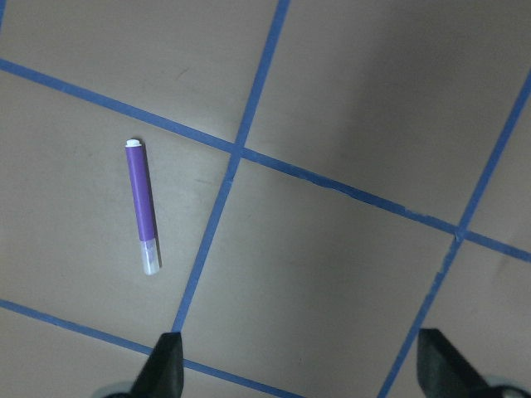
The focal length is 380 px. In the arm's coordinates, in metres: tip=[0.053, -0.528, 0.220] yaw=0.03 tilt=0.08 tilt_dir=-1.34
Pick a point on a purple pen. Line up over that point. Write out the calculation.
Purple pen: pixel (135, 153)
Where the gripper would land: (278, 215)
Error right in the picture: about -0.132 m
Error up in the picture: about 0.066 m
Picture right, in the arm's axes = (cos(yaw), sin(yaw)) = (cos(0.03), sin(0.03)) = (1.000, 0.030)
Picture up, in the arm's axes = (-sin(yaw), cos(yaw)) = (-0.030, 1.000)
Move = error right * picture right + error up * picture up = -0.132 * (1.000, 0.030) + 0.066 * (-0.030, 1.000) = (-0.134, 0.062) m
New position = tip + move = (0.053, -0.528) + (-0.134, 0.062) = (-0.081, -0.466) m
Distance to move = sqrt((-0.134)^2 + 0.062^2) = 0.148 m
Lined up to begin with (within 0.02 m)? 0.148 >= 0.02, so no
